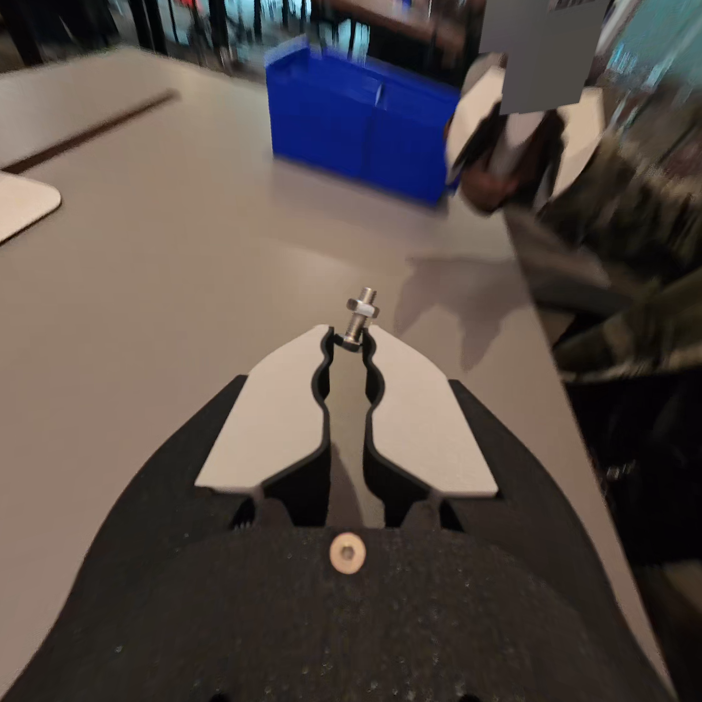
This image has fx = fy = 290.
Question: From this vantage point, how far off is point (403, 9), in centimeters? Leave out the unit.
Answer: 136.7

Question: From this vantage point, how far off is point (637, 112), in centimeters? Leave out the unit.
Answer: 264.3

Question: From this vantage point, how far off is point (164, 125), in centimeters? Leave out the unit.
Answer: 42.6

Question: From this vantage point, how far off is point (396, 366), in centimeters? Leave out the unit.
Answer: 10.1

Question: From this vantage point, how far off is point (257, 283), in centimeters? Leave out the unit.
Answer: 28.4

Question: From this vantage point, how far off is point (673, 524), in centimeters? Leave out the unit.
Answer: 26.3

